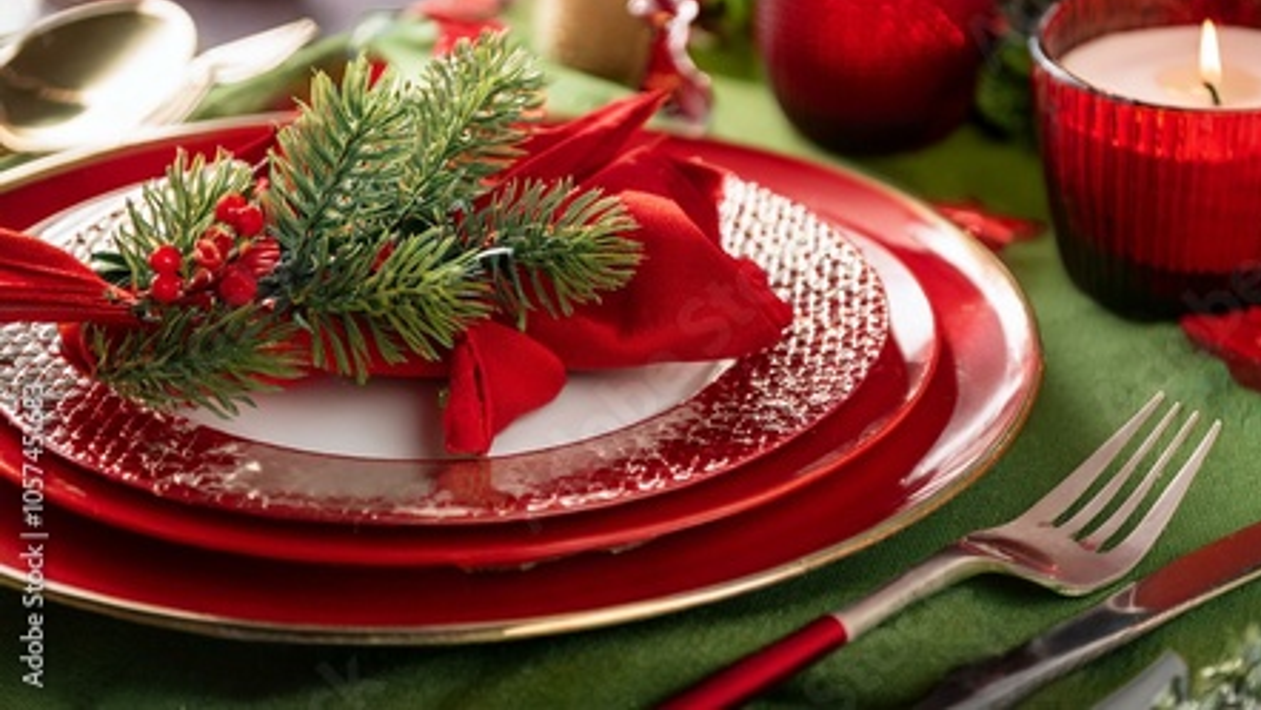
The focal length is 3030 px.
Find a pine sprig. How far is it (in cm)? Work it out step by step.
Location: (355, 240)
Edge pixels: (87, 337), (617, 201)
Size in the image = sqrt((617 - 87)^2 + (337 - 201)^2) = 547 px
Physical size: about 12.8 cm
Depth = focal length * physical size / size in the image = 3030 * 12.8 / 547 = 70.9 cm
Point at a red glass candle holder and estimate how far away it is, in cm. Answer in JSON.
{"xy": [1205, 161], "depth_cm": 80.5}
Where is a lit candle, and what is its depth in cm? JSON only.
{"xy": [1213, 67], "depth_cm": 81.8}
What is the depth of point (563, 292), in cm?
71.6
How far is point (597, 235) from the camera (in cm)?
71.6
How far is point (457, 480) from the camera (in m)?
0.69
